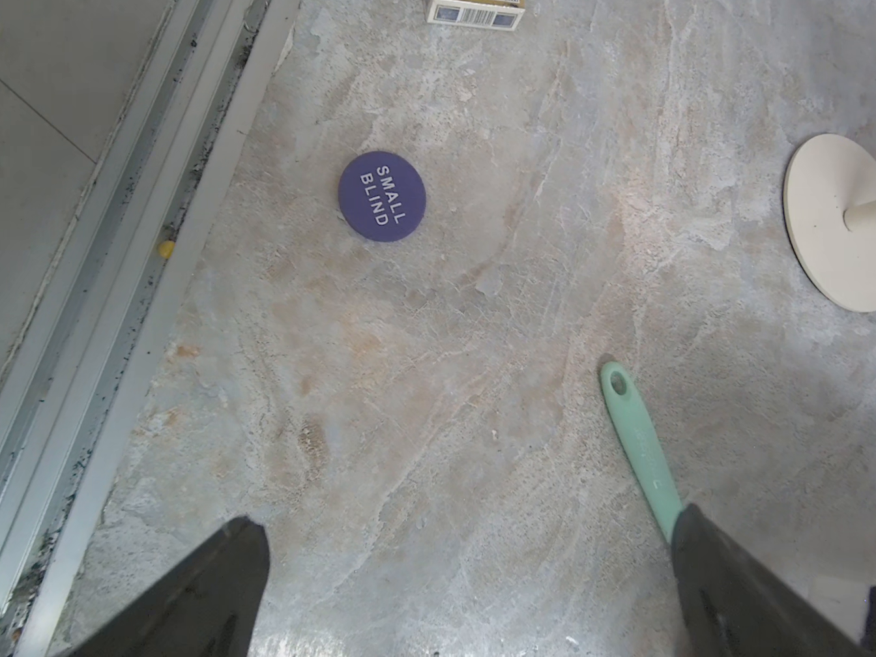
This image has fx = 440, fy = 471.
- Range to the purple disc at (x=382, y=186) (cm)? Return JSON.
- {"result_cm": 23.7}
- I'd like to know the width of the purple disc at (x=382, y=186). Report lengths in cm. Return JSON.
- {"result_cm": 4.6}
